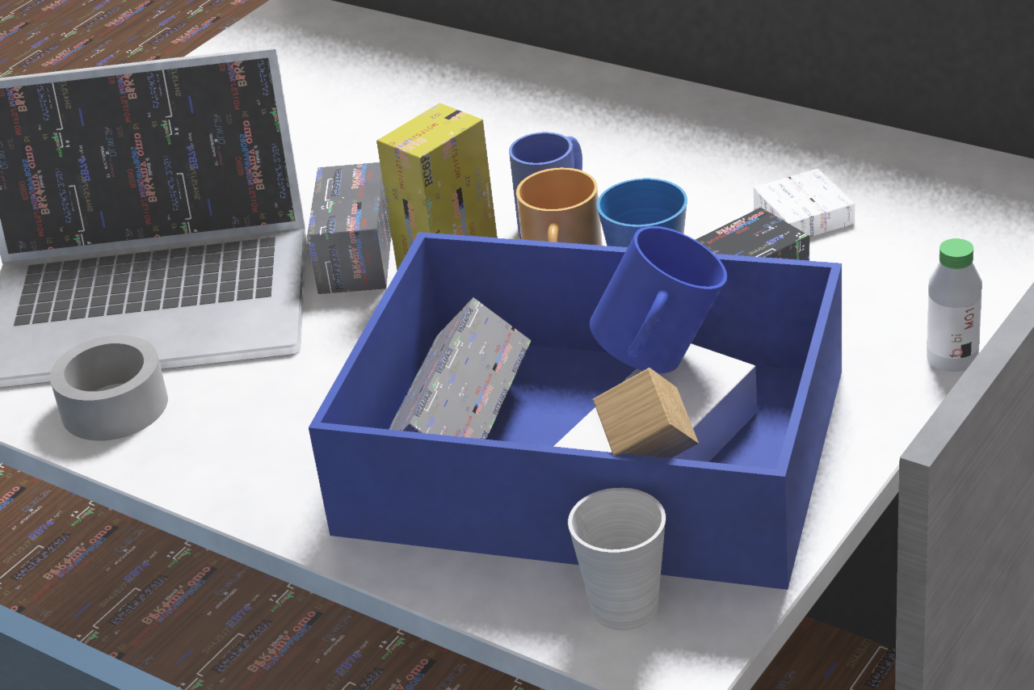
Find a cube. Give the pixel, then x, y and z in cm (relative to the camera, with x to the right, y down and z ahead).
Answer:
(645, 417), at (10.3, 5.8, 160.3)

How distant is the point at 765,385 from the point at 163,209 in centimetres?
68.3

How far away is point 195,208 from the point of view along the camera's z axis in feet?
6.968

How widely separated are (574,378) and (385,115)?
22.89 inches

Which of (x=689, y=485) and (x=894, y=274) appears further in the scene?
(x=894, y=274)

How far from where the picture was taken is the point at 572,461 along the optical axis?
1619mm

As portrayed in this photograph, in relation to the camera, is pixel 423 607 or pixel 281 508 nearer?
pixel 423 607

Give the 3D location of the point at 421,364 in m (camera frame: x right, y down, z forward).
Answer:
(-0.091, 0.019, 1.921)

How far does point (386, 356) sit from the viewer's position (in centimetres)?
182.4

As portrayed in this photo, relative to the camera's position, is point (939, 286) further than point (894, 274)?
No

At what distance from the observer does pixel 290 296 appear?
203.4cm

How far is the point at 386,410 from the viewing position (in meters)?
1.837

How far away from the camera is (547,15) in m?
2.409

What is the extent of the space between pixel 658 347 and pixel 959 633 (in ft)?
1.503

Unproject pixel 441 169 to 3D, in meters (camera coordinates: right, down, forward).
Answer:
(-0.074, -0.171, 1.959)

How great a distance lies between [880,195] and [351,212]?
0.552 metres

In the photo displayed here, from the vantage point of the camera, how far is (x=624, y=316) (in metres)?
1.748

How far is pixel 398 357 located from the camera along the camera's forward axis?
1.856 meters
